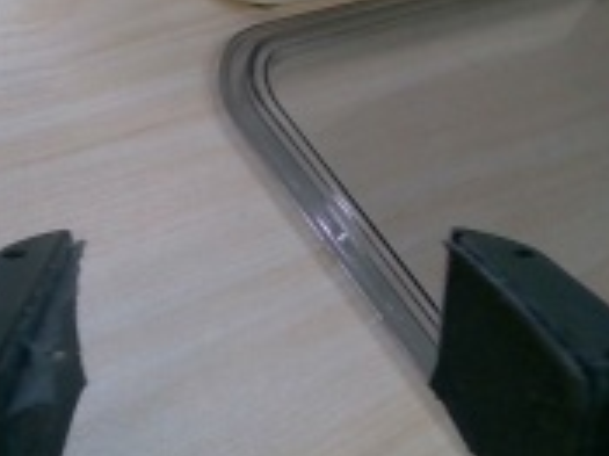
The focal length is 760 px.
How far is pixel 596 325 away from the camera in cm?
8.1

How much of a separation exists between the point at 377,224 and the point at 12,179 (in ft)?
0.31

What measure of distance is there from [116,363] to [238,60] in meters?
0.10

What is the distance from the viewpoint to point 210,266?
6.82 inches

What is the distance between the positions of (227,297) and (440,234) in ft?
0.23

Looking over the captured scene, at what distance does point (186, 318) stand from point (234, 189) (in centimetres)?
4.1

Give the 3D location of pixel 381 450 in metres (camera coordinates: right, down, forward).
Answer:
(0.016, 0.048, 0.166)

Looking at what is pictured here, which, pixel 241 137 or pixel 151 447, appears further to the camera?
pixel 241 137

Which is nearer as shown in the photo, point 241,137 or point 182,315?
point 182,315

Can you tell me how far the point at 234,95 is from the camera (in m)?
0.21

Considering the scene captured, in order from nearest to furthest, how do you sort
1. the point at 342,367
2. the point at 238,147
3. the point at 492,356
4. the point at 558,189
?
the point at 492,356, the point at 342,367, the point at 238,147, the point at 558,189

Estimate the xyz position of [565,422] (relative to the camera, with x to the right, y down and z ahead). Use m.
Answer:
(0.025, 0.019, 0.077)

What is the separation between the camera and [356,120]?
22.4 centimetres

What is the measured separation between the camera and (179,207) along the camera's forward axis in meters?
0.18

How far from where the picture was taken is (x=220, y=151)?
0.638 feet

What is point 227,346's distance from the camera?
0.16 metres

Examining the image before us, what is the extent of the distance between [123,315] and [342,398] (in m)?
0.05

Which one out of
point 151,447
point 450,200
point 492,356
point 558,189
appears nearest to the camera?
point 492,356

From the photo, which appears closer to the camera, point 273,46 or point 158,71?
point 158,71

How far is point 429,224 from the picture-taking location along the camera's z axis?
21.4 cm

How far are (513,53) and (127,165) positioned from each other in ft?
0.53

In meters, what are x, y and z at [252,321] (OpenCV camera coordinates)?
(-0.012, 0.021, 0.170)

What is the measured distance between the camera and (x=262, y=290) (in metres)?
0.18
